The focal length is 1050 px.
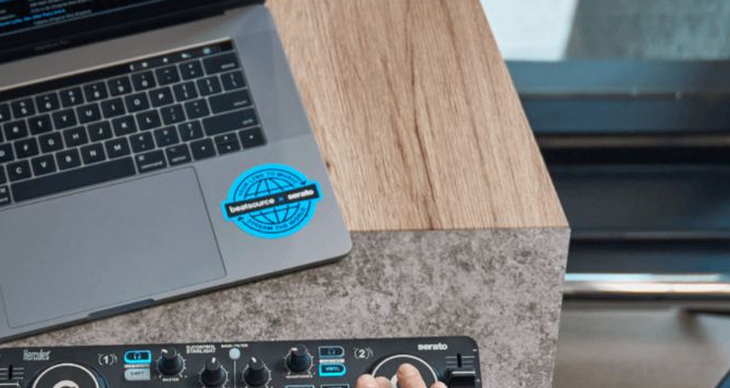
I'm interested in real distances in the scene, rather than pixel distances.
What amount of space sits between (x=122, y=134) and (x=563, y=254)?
418 millimetres

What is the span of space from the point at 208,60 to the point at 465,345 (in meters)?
0.36

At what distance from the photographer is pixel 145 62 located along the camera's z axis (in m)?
0.99

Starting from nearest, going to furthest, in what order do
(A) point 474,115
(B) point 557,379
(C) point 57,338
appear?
(C) point 57,338 → (A) point 474,115 → (B) point 557,379

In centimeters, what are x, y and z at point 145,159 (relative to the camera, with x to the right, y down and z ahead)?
(-20, -3, 95)

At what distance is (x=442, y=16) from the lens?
1.11 metres

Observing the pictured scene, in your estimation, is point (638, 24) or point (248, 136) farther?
point (638, 24)

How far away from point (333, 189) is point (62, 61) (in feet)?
0.96

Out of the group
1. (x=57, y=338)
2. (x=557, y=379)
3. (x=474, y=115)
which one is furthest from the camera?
(x=557, y=379)

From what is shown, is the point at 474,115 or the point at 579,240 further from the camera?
the point at 579,240

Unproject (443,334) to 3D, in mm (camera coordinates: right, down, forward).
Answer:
(67, 120, 909)

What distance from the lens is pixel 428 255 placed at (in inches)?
37.5

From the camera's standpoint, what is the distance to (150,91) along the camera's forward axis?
979 millimetres

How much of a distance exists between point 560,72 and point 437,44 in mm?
775

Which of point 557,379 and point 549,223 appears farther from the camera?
point 557,379

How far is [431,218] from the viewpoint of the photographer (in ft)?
3.19

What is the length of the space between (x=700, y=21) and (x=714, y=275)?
1.45 ft

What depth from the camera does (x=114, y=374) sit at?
85 cm

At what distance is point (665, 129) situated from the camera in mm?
1776

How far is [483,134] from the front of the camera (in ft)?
3.36

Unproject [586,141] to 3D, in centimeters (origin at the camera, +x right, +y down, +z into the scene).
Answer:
(37, -9, 177)

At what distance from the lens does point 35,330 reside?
872 mm

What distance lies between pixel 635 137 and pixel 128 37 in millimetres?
1022
